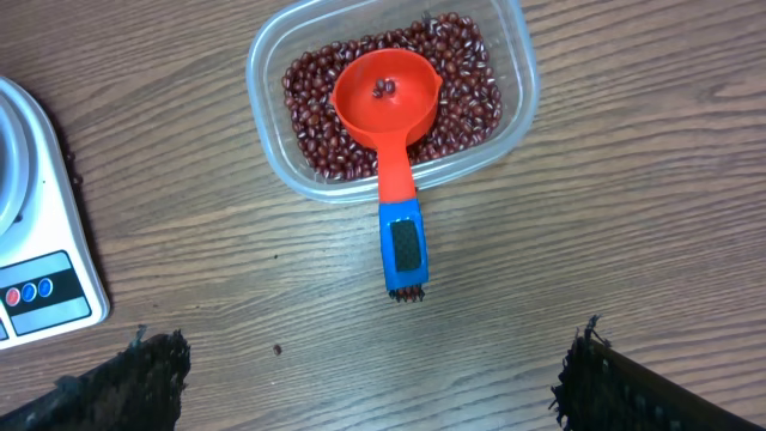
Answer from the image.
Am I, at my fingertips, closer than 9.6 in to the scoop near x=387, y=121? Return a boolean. True
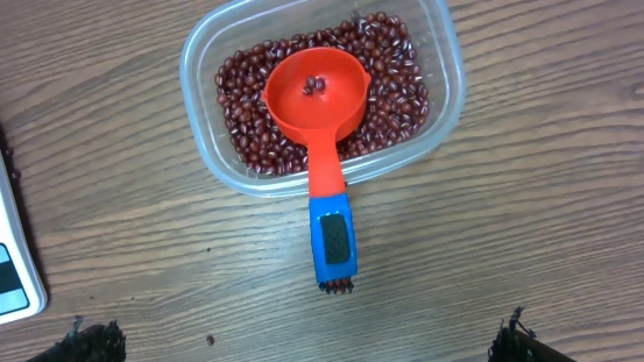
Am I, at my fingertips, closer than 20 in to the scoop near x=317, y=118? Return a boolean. True
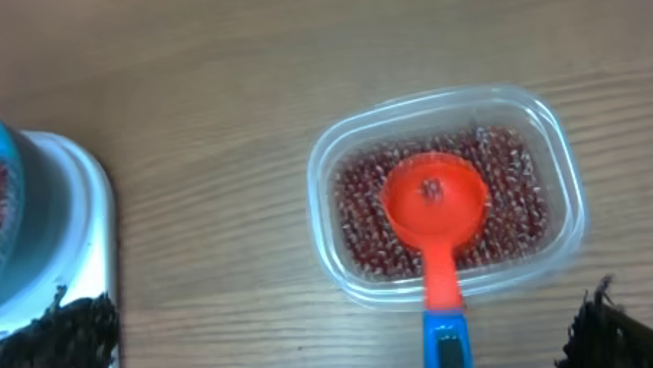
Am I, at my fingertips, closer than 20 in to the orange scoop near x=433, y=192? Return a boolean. True
